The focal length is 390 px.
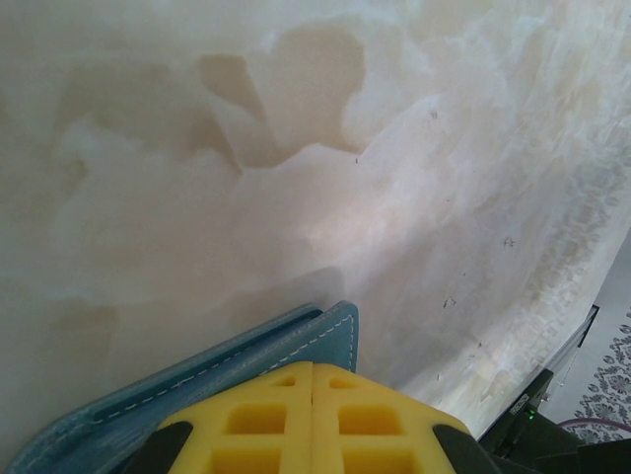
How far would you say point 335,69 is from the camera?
8.1cm

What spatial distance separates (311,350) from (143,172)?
0.186ft

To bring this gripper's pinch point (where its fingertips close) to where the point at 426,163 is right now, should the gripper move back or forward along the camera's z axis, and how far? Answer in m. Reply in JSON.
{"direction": "forward", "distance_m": 0.024}

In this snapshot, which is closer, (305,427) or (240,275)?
(305,427)

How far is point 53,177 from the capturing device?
5.4cm

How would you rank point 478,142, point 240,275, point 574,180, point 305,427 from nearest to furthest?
1. point 305,427
2. point 240,275
3. point 478,142
4. point 574,180

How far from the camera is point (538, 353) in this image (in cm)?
39.2

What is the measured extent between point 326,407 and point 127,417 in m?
0.039

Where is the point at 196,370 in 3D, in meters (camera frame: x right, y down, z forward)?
(-0.024, 0.028, 0.084)

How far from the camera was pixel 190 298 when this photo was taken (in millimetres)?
78

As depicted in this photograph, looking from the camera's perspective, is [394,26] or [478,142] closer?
[394,26]

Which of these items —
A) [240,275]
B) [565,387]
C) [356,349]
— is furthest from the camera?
[565,387]

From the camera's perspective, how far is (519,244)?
0.211m

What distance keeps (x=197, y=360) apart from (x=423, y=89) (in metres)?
0.088

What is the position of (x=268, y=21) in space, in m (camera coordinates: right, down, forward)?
(-0.007, -0.038, 0.067)

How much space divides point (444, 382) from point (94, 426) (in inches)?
7.41

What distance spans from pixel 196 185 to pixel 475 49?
0.304ft

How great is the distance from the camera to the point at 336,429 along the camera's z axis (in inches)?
2.49

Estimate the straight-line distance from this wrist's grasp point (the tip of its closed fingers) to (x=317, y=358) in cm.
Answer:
0.6

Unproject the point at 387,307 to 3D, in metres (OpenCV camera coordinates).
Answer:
(0.028, 0.023, 0.136)

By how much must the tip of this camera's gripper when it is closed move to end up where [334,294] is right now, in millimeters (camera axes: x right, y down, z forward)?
(7, -19, 18)

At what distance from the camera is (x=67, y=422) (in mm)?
68

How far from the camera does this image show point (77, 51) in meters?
0.051

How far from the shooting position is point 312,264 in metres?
0.100

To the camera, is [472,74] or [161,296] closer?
[161,296]

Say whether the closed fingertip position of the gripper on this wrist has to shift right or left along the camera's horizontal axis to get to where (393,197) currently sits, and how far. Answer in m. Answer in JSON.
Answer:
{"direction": "right", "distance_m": 0.024}

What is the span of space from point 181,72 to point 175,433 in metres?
0.057
